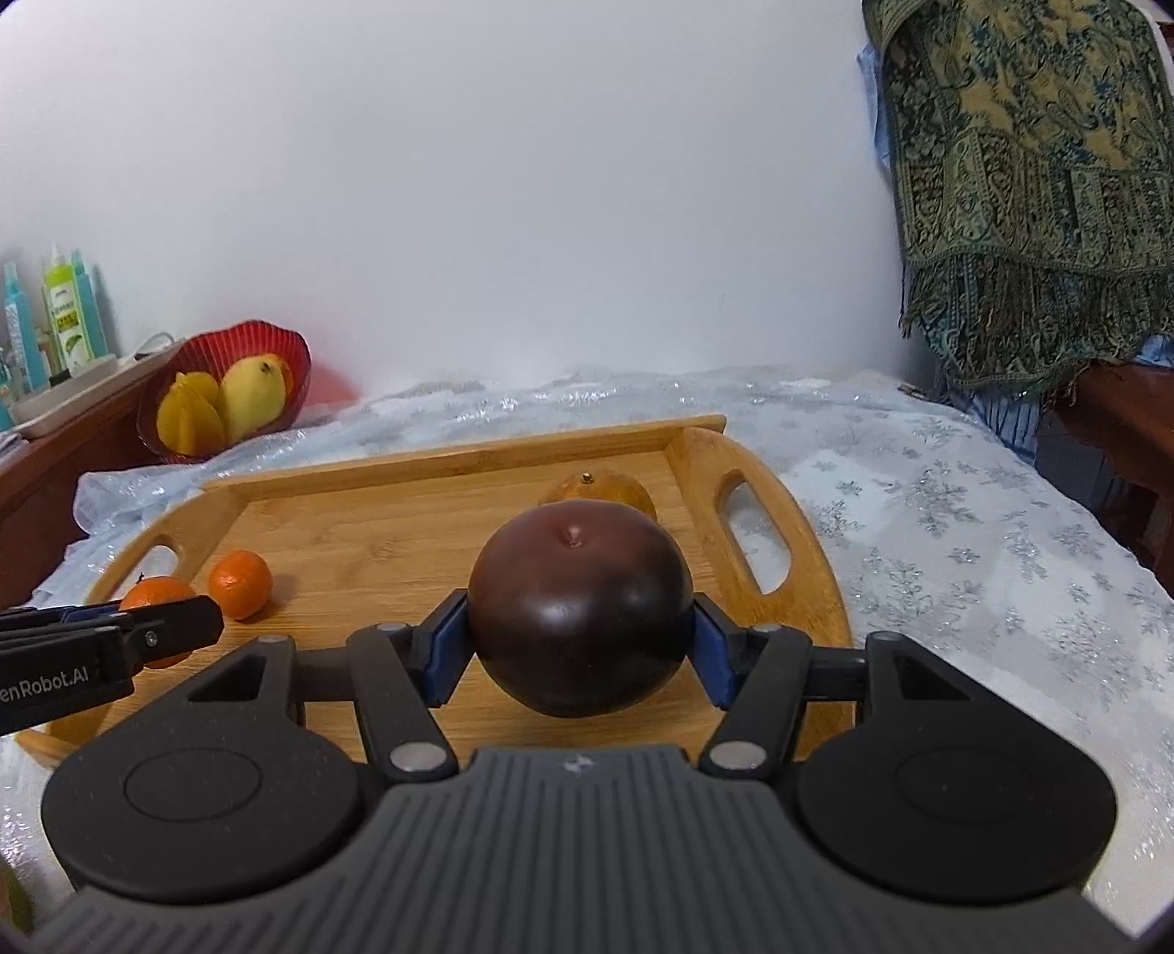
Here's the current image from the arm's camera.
How wide is the big dark purple fruit at pixel <580, 605> from the gripper's point of view, in millimetres?
Answer: 53 mm
Which one's nearer, the sparkly cloth at pixel <954, 514> or the big dark purple fruit at pixel <580, 605>?
Answer: the big dark purple fruit
Could you tell me how far apart the big dark purple fruit at pixel <580, 605> and the sparkly cloth at pixel <954, 514> really are, in millimetres?
Answer: 275 mm
